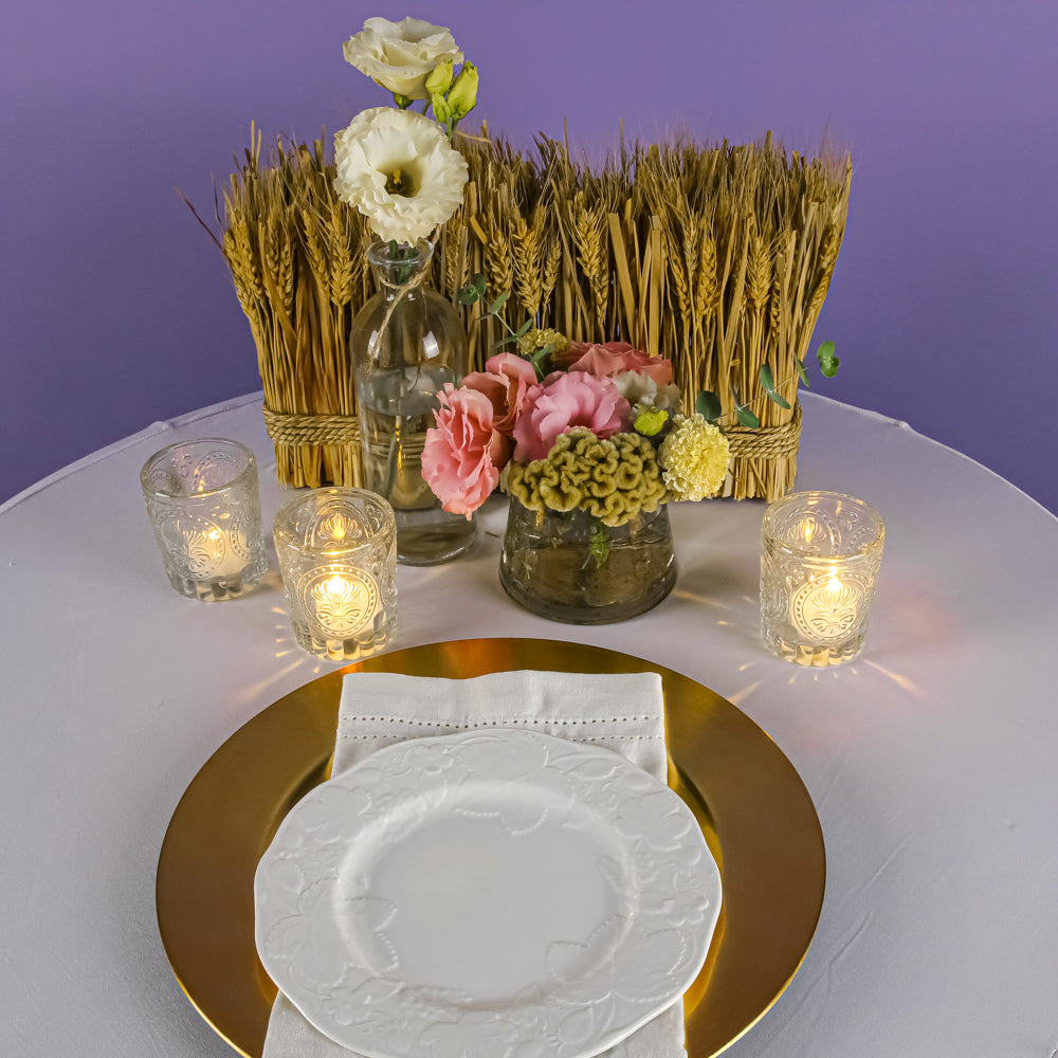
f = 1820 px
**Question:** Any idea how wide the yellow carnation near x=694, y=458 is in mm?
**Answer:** ~43 mm

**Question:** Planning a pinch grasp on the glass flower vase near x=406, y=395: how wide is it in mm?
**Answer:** ~58 mm

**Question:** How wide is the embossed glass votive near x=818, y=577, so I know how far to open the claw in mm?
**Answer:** ~60 mm

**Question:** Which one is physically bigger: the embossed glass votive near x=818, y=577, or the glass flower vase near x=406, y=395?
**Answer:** The glass flower vase

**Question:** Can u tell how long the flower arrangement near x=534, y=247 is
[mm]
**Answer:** ~361 mm

